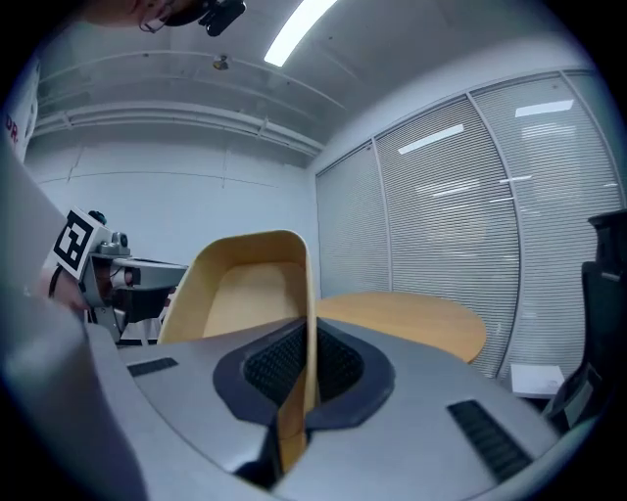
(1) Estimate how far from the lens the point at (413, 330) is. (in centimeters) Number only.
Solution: 52
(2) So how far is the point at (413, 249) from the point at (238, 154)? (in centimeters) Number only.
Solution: 251
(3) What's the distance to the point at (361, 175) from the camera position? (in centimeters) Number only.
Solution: 158
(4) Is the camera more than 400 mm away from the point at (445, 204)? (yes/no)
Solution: yes
